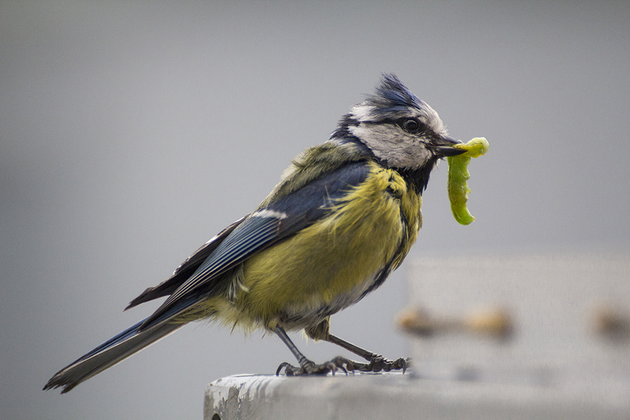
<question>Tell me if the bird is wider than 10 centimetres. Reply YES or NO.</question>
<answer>NO.</answer>
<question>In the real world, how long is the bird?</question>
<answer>10.8 centimetres.</answer>
